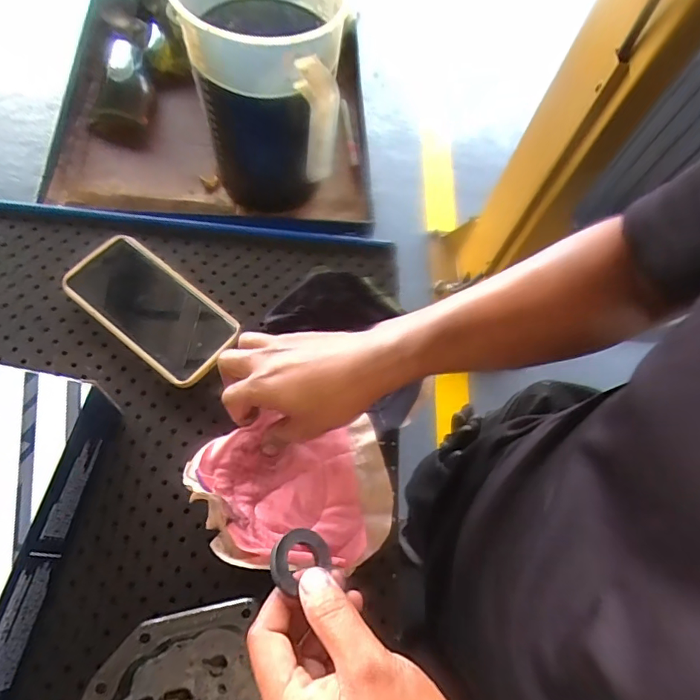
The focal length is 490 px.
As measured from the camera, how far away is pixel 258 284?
50.2 cm

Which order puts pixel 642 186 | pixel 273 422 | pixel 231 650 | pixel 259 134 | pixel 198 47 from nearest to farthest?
pixel 231 650, pixel 273 422, pixel 198 47, pixel 259 134, pixel 642 186

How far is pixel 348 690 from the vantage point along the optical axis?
0.226 meters

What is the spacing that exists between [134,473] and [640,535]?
372mm

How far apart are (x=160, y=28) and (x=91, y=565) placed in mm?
834

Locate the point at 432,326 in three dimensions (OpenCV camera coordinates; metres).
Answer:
(0.061, -0.017, 0.360)

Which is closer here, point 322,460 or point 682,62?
point 322,460

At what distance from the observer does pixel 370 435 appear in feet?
1.417

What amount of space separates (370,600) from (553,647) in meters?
0.156

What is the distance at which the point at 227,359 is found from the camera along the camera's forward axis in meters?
0.413

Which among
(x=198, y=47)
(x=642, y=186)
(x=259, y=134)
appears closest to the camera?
(x=198, y=47)

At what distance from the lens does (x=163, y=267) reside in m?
0.482

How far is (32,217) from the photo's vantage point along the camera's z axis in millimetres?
506

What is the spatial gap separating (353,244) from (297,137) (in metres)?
0.171

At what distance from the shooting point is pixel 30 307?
1.517ft

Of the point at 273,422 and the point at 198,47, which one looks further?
the point at 198,47

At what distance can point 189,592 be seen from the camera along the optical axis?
383mm

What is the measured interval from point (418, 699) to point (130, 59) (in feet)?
2.907

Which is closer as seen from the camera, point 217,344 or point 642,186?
point 217,344

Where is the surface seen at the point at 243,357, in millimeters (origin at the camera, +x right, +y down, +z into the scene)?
(-88, 6, 400)

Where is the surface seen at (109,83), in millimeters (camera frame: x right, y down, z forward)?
(-364, -403, 734)

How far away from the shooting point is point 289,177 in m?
0.680

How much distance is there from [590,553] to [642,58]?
82.1cm
